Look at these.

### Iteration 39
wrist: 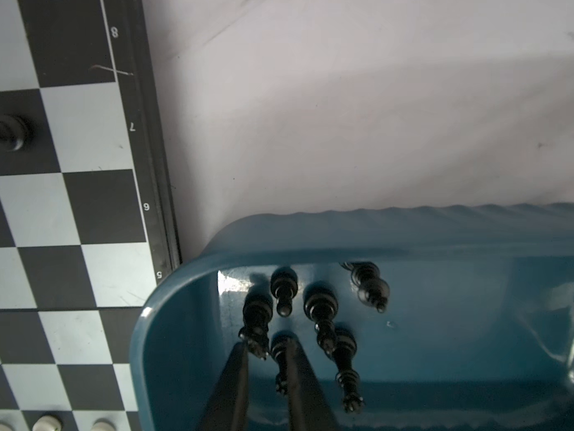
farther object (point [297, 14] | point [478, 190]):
point [478, 190]
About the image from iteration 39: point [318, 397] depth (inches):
2.8

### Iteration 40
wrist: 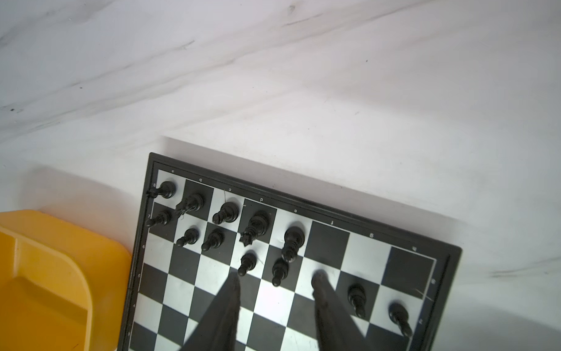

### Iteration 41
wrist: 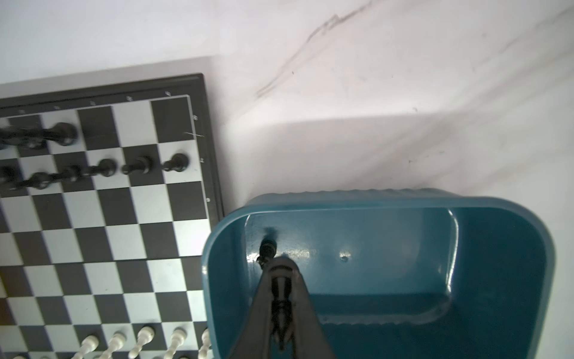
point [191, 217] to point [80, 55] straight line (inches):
7.1
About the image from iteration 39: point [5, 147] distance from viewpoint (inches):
4.4
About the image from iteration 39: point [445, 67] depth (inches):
5.2

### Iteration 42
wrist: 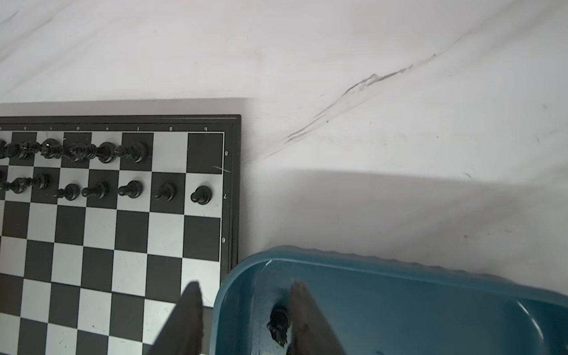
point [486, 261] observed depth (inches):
10.5
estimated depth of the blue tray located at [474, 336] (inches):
10.5
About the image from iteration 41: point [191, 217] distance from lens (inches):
7.6
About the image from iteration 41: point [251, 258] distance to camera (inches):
8.5

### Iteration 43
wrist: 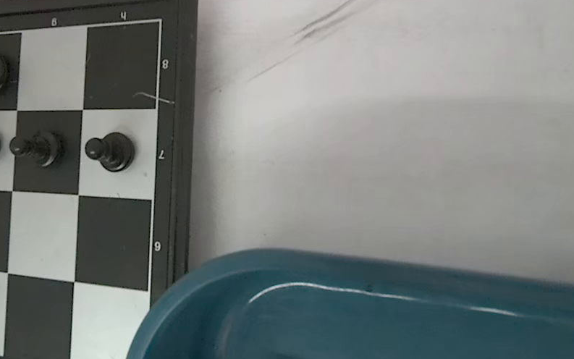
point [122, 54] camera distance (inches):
7.8
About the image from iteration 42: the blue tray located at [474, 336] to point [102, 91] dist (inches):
15.6
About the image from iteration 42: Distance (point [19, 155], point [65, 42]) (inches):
5.1
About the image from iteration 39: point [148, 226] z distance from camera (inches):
5.3
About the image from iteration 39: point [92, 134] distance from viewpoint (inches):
4.6
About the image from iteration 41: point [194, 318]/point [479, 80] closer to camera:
point [479, 80]
